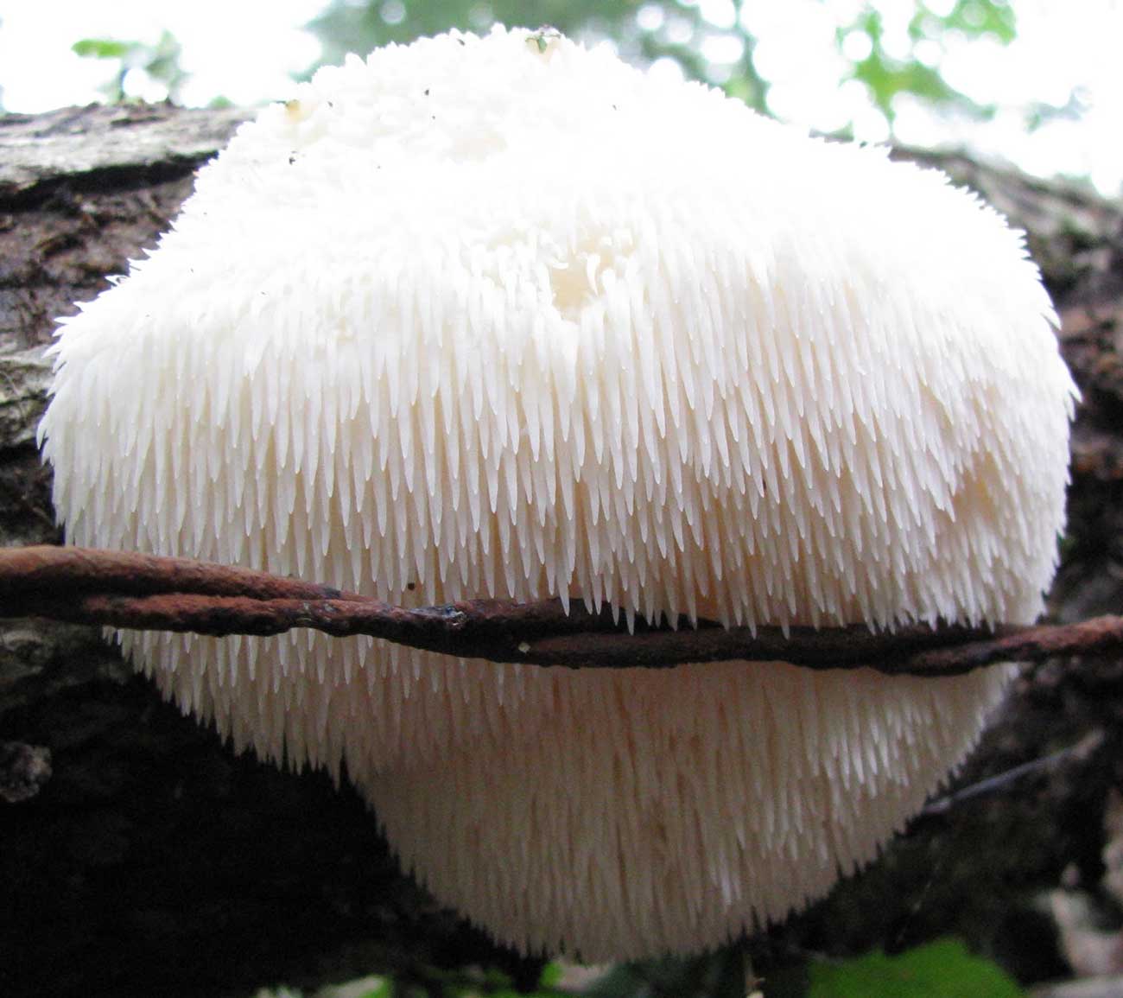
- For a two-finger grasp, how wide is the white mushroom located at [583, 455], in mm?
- 108 mm
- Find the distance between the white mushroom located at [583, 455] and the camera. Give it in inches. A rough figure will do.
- 5 in
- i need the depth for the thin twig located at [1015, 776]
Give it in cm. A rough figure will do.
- 21 cm
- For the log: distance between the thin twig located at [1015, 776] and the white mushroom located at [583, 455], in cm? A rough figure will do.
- 13 cm
